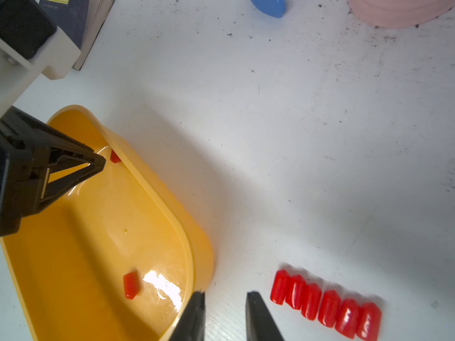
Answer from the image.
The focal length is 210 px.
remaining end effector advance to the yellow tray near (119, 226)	5.4 in
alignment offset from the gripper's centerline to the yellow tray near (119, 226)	4.8 in to the left and 2.5 in down
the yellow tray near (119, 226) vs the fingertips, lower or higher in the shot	higher
